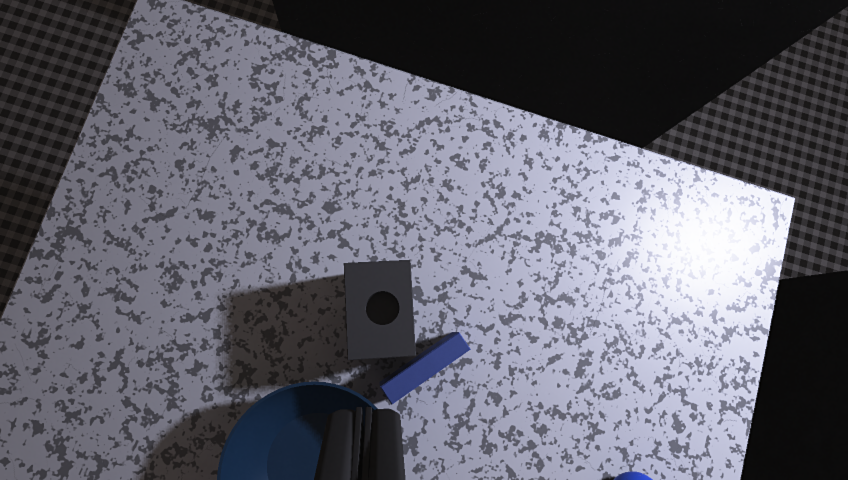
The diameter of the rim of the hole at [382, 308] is 0.023m.
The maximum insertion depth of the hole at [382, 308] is 0.019m.
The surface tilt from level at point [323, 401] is 48 degrees.
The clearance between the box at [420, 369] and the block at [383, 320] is 0.005m.
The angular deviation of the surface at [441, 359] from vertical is 90 degrees.
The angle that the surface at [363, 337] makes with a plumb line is 90 degrees.
